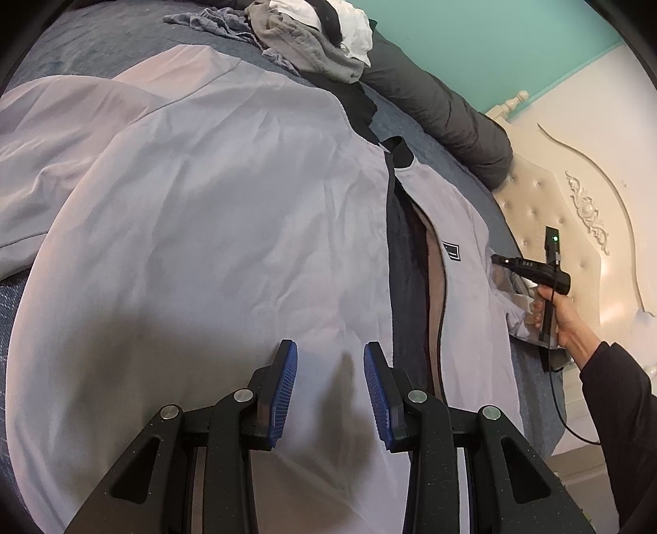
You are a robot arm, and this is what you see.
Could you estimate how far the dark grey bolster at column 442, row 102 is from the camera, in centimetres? 64.5
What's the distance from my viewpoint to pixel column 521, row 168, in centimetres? 77.4
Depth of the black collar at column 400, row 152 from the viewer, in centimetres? 35.0
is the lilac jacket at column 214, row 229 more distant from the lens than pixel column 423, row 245 No
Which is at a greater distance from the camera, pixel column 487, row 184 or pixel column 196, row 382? pixel column 487, row 184
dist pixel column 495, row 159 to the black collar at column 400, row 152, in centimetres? 74.3
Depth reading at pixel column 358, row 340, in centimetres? 14.9
